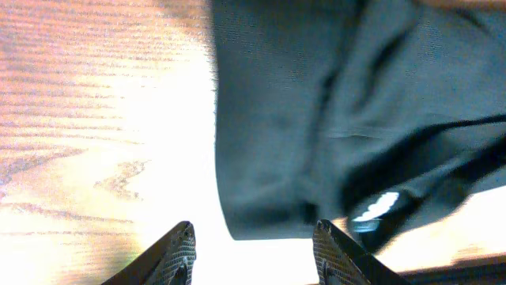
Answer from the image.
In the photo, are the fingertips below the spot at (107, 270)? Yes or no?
No.
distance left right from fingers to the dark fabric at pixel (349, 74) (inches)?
It comes to 2.5 inches right.
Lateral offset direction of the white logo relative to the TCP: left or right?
Right, judging by the image.
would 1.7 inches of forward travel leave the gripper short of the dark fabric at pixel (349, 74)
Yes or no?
yes
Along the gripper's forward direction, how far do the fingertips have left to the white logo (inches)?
I'd say 4.9 inches.
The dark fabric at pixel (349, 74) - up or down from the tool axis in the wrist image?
Should be up.
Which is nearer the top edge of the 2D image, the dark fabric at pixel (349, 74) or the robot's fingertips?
The dark fabric at pixel (349, 74) is nearer the top of the 2D image than the robot's fingertips.
